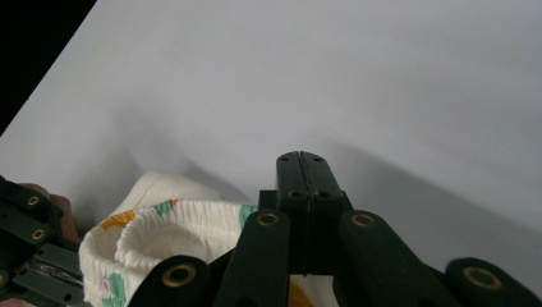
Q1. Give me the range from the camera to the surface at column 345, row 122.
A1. ~13.6 cm

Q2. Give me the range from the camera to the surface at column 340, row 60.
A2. ~15.0 cm

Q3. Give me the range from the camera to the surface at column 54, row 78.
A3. ~41.8 cm

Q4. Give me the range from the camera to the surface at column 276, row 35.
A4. ~18.6 cm

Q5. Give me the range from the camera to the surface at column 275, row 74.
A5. ~17.3 cm

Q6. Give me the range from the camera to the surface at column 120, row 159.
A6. ~23.2 cm

